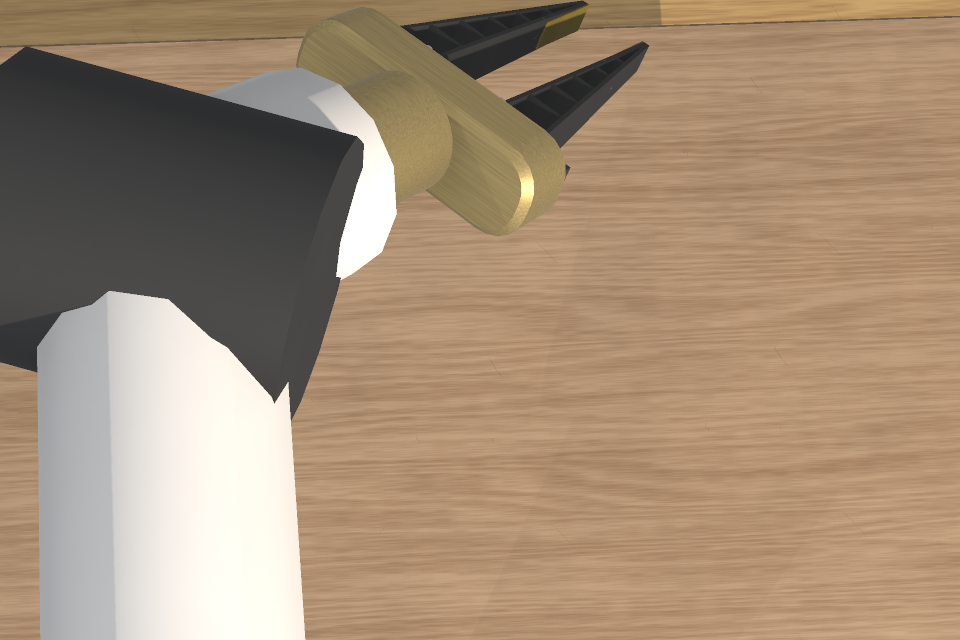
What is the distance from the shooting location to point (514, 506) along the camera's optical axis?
0.972 meters

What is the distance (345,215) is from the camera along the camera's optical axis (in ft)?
1.660

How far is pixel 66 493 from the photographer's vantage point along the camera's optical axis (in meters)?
0.440

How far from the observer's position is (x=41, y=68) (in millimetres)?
473

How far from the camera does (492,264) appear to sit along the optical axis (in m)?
1.003

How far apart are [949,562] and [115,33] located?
53.25 inches

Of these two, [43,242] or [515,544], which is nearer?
[43,242]

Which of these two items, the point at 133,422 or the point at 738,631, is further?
the point at 738,631

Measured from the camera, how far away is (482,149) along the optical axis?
1.878 ft

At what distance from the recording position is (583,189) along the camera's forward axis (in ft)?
3.331

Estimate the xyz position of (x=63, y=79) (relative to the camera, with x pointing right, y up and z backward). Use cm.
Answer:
(-11.5, 6.6, -47.0)

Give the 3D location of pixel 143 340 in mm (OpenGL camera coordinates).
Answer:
(-88, -5, -448)

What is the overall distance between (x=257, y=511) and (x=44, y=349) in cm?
7.6

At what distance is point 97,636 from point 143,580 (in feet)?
0.058

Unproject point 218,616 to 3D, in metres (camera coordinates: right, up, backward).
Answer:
(-0.065, -0.074, -0.426)

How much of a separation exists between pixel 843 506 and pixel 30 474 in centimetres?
46.4

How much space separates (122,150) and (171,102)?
2.5 cm

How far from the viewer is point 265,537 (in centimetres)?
44.4

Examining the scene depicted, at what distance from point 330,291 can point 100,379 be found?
0.095 m

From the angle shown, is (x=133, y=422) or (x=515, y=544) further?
(x=515, y=544)

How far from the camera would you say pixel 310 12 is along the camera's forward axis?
2.041 metres
